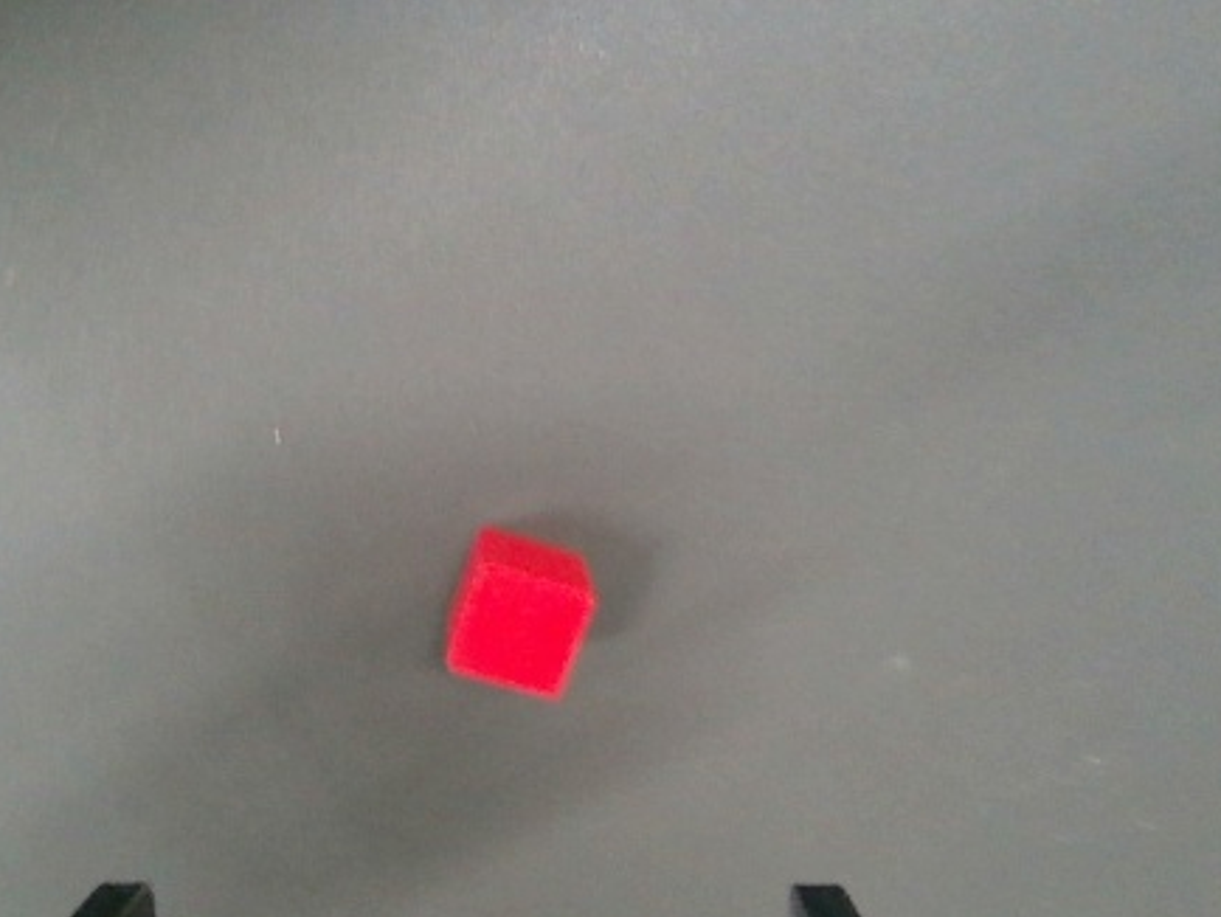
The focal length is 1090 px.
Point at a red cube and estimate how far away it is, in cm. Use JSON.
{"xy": [524, 606], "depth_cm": 31.6}
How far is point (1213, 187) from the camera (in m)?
0.326
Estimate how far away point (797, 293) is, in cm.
32.9
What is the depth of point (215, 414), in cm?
32.9
